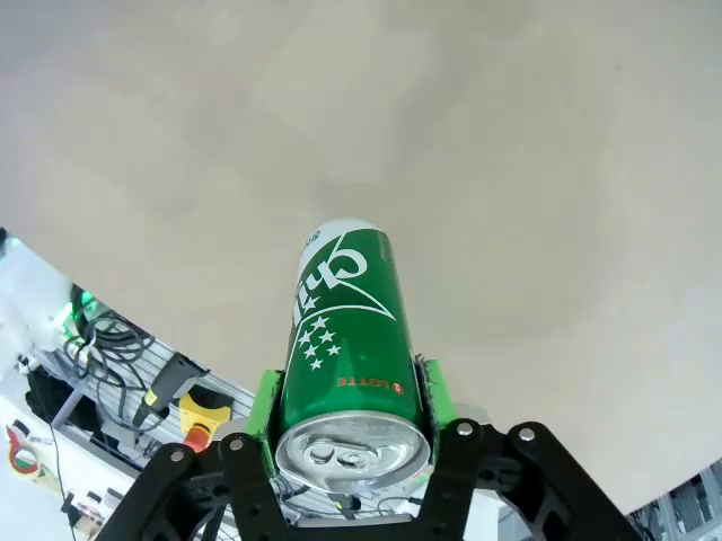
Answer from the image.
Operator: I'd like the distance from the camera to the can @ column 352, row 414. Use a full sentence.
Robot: In this image, the depth of the can @ column 352, row 414 is roughly 106 mm.
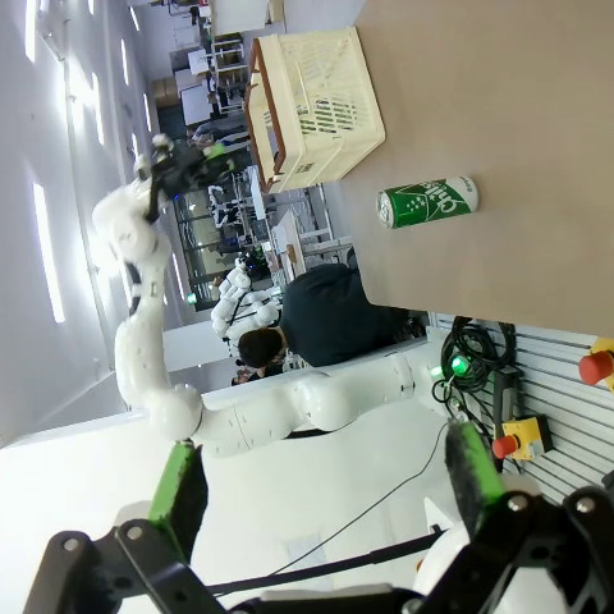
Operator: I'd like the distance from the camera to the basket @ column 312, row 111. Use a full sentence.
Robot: In this image, the depth of the basket @ column 312, row 111 is roughly 784 mm.
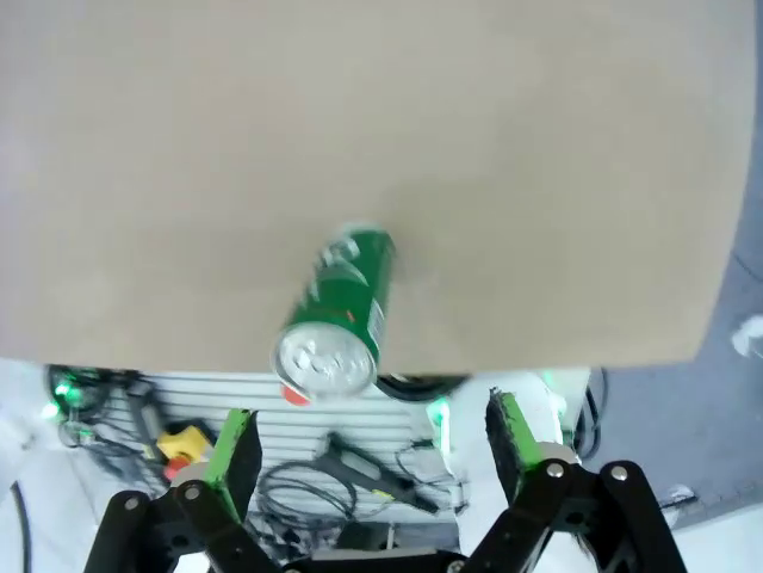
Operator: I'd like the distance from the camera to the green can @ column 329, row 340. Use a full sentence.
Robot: In this image, the depth of the green can @ column 329, row 340 is roughly 199 mm.
